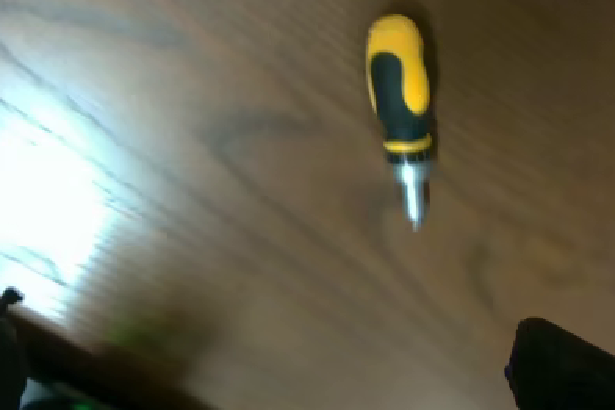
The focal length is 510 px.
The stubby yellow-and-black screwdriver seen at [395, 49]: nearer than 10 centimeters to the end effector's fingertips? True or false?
False
